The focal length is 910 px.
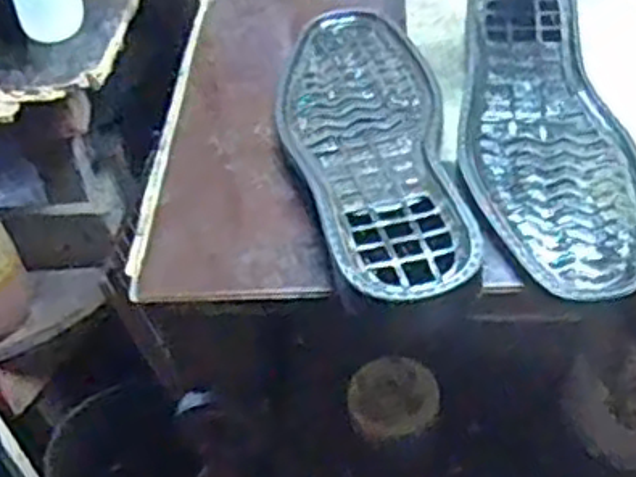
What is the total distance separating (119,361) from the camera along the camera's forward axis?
944mm

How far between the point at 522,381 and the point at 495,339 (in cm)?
5.5

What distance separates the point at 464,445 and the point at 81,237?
0.451 m

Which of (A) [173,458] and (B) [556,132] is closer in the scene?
(B) [556,132]

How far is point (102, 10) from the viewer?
77.3 cm

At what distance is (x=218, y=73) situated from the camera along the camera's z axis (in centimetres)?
79.2

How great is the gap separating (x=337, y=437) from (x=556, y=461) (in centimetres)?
24.0

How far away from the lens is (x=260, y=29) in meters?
0.782

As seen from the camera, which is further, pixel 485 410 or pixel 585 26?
pixel 485 410

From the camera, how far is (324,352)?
97.5 cm

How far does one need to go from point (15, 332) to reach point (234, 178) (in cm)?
40.7

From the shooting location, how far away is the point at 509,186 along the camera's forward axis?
534 millimetres

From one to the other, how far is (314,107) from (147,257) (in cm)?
15.1

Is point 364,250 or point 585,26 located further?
point 585,26

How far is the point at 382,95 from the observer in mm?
609

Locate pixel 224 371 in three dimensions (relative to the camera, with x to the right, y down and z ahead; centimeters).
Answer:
(-9.7, 14.0, 96.1)

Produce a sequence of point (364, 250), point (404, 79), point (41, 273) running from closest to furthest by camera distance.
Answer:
point (364, 250) → point (404, 79) → point (41, 273)

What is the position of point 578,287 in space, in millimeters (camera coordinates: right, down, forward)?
(137, 26, 467)

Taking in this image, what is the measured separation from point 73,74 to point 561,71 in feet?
1.198

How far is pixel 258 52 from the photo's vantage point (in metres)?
0.789

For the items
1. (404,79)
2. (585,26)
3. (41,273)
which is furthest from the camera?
(41,273)

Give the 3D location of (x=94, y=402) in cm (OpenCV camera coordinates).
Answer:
(-22.8, 16.9, 95.0)

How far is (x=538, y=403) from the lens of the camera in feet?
3.185
